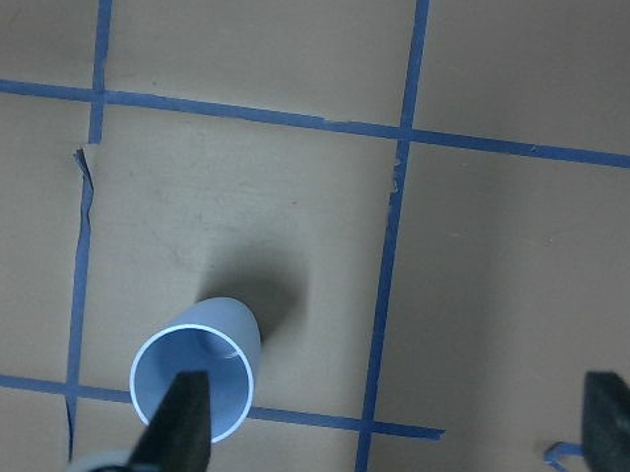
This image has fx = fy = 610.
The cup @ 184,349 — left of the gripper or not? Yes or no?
yes

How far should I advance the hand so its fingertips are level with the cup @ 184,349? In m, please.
Close to 0.290 m.

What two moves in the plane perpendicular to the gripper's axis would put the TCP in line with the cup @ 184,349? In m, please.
Shift 0.136 m to the left and 0.114 m down.

